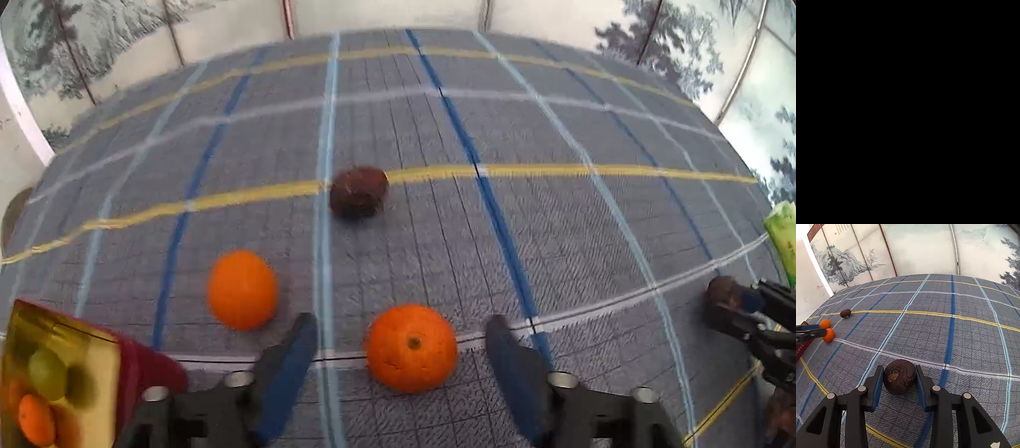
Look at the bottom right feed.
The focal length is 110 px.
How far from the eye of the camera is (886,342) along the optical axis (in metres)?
0.177

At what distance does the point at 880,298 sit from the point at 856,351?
0.206m

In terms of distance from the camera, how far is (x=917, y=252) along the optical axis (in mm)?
593

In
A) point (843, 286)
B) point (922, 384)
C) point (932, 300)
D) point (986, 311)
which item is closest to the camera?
point (922, 384)

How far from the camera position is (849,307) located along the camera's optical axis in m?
0.338

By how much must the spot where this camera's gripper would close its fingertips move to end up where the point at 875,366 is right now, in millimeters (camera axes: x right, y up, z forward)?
(-36, -2, 20)

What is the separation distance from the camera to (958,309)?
0.670 feet

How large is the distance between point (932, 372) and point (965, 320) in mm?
120

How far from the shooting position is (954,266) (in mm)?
581

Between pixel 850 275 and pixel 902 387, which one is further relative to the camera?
pixel 850 275

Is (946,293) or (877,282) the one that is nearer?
(946,293)

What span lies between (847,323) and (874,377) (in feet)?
0.749

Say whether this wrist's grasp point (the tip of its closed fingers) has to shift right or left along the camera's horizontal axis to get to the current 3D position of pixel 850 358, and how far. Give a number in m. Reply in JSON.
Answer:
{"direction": "left", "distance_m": 0.091}

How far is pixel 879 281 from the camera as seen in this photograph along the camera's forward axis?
0.497m

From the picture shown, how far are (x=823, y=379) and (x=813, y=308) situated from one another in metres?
1.898

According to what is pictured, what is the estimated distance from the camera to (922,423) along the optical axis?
84 mm

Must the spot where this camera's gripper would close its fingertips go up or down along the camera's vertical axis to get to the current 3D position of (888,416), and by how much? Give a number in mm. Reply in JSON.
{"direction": "down", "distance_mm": 50}

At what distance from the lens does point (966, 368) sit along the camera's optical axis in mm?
119

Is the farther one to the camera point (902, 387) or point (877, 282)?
point (877, 282)

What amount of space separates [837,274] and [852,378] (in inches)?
67.25

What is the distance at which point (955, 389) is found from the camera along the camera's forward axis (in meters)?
0.103

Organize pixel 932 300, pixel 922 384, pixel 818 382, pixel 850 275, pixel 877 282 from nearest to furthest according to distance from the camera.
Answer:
pixel 922 384 → pixel 818 382 → pixel 932 300 → pixel 877 282 → pixel 850 275

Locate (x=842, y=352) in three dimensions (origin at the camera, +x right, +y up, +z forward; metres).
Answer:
(-0.131, -0.031, 0.181)

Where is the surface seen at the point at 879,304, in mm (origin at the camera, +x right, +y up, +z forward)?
(-80, 89, 285)

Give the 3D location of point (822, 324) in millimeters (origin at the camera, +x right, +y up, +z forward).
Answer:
(-264, 39, 250)

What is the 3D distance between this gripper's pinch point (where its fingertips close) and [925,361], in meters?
0.037

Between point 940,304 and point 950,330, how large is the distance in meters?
0.082
